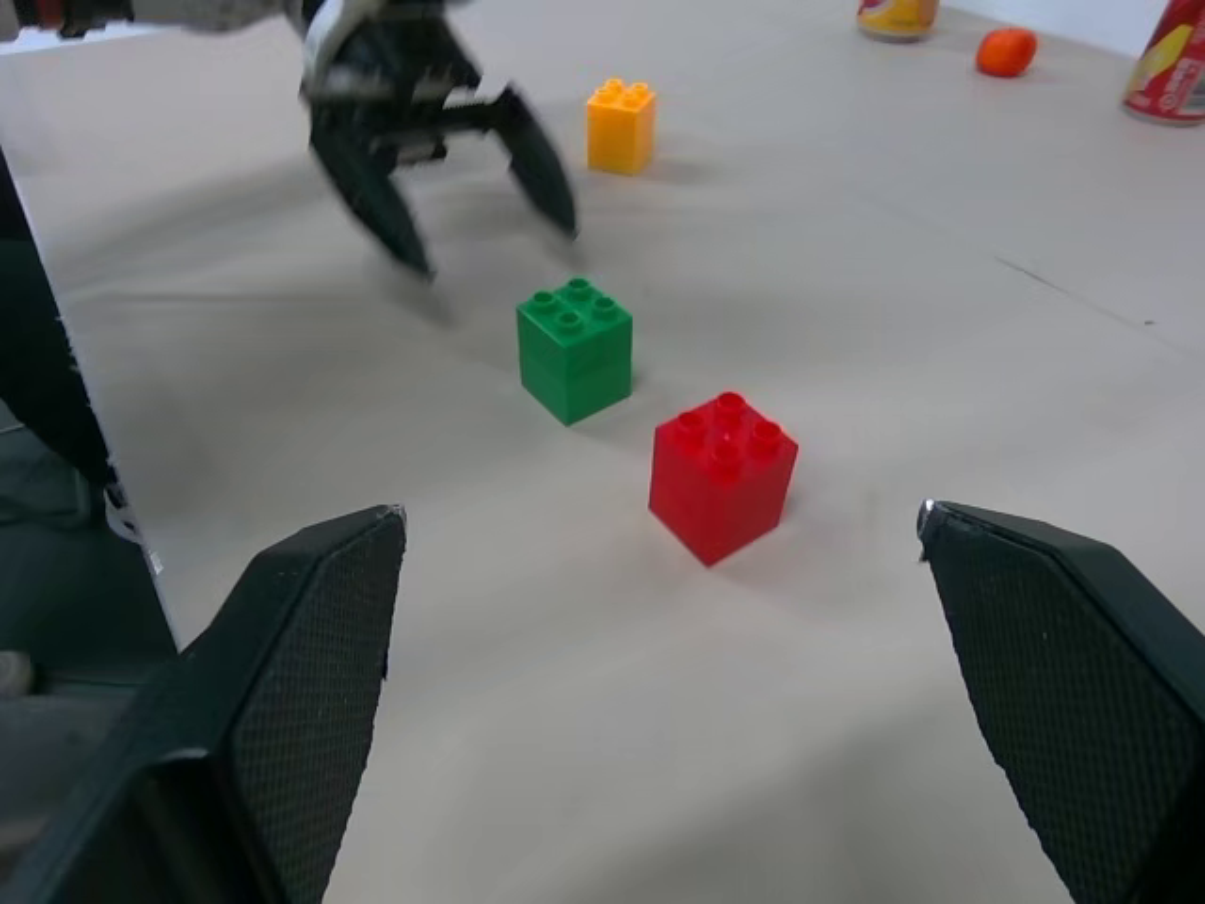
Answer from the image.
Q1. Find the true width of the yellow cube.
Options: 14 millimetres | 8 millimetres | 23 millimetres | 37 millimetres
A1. 37 millimetres

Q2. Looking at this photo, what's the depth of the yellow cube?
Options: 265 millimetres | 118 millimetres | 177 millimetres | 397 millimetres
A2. 397 millimetres

